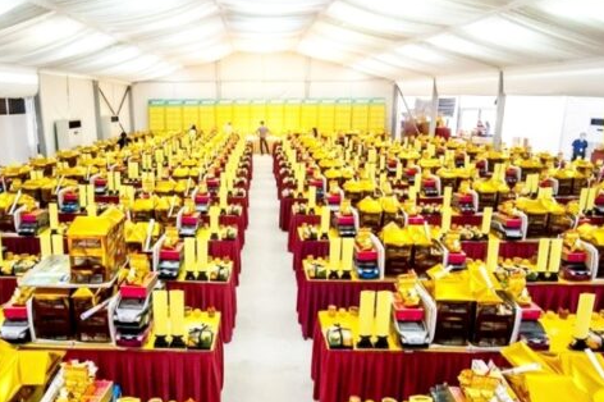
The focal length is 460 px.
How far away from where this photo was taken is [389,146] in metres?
16.4

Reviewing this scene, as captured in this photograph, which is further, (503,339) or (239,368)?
(239,368)

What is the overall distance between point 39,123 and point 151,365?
51.2 ft

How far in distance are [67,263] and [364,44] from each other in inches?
620

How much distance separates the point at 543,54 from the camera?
12648 millimetres

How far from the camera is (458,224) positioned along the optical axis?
30.6ft

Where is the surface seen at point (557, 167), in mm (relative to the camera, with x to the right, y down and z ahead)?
(7092, -989, 13509)

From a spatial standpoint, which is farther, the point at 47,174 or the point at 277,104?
the point at 277,104

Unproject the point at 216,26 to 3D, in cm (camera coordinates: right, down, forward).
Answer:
(-314, -641, 1620)

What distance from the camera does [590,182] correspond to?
11155mm

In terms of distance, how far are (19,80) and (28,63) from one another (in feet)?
2.41

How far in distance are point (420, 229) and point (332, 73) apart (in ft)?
72.4

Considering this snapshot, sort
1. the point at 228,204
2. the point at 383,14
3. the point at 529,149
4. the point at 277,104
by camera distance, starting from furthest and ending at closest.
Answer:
1. the point at 277,104
2. the point at 529,149
3. the point at 383,14
4. the point at 228,204

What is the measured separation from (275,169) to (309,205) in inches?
314

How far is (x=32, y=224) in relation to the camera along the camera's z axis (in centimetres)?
733

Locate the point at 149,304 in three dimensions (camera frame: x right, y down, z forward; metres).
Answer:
(-1.49, 0.99, 4.35)

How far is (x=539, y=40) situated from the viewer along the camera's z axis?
11.2 metres

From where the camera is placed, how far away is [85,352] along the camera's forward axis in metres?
4.11

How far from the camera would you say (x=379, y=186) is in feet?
32.3

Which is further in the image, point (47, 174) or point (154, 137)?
point (154, 137)

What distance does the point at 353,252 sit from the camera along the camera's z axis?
6.06 metres

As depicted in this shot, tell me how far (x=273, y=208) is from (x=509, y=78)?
379 inches

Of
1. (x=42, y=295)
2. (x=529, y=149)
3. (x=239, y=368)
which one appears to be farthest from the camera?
(x=529, y=149)
